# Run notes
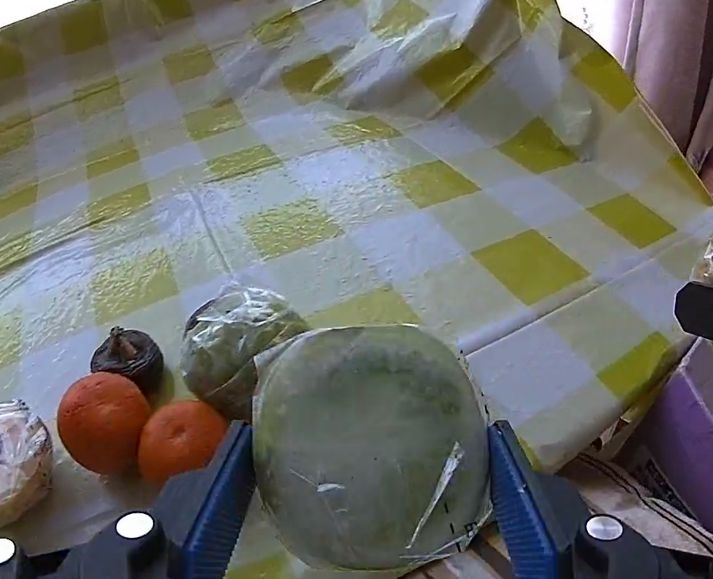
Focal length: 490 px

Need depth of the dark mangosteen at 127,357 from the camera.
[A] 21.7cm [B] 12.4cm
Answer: [A]
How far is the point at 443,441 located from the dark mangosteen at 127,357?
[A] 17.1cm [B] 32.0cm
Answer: [A]
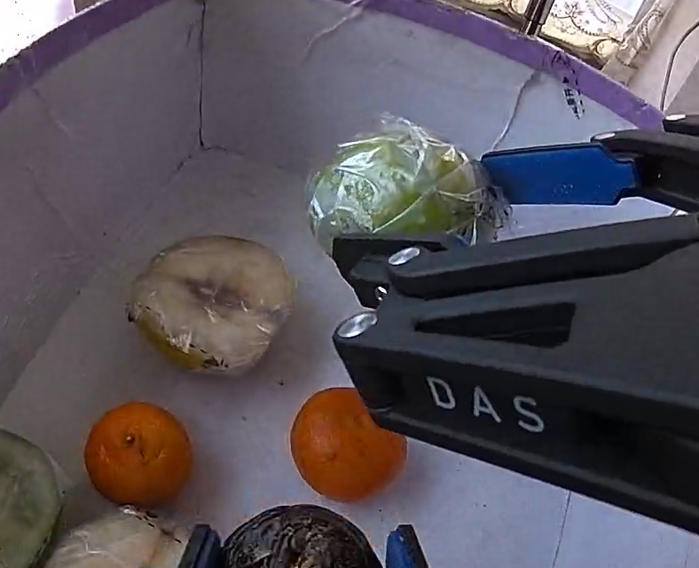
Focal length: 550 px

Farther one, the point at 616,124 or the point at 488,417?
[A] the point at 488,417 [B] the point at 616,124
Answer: [B]
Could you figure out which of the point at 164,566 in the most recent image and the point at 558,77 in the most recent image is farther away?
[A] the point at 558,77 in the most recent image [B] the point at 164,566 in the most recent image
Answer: [A]
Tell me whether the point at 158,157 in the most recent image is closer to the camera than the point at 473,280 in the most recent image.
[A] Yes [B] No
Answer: [B]
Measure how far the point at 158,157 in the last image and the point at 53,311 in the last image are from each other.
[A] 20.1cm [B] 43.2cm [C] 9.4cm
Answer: [C]
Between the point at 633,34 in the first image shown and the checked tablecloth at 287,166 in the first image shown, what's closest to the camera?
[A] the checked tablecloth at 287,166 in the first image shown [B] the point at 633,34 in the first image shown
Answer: [A]
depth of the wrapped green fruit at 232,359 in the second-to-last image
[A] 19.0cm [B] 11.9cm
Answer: [A]
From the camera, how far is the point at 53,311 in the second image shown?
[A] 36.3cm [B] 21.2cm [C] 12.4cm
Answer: [B]
